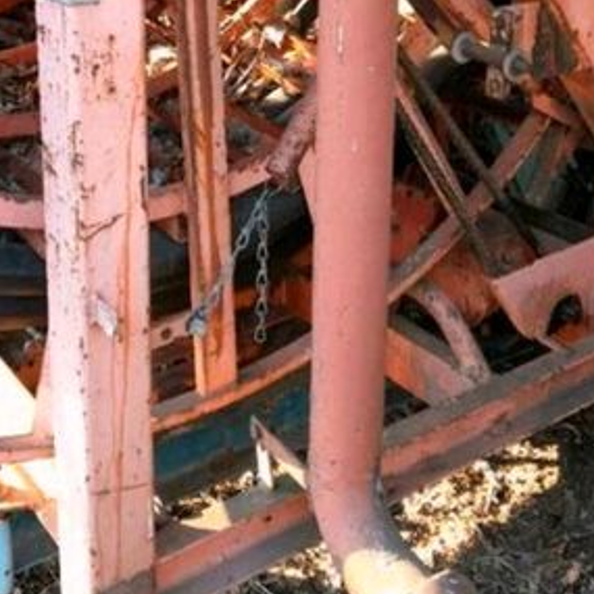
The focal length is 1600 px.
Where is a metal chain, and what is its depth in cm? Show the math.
Location: (230, 267)
Endpoints: (201, 336), (271, 190)
Span in the image = sqrt((271 - 201)**2 + (336 - 190)**2) = 162 px
Physical span ~ 21.3 cm
Depth = focal length * physical span / span in the image = 1600 * 21.3 / 162 = 210.4 cm
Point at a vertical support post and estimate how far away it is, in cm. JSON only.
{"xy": [96, 192], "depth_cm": 180.5}
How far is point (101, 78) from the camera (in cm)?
176.8
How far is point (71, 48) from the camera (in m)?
1.739
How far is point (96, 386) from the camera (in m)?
1.865
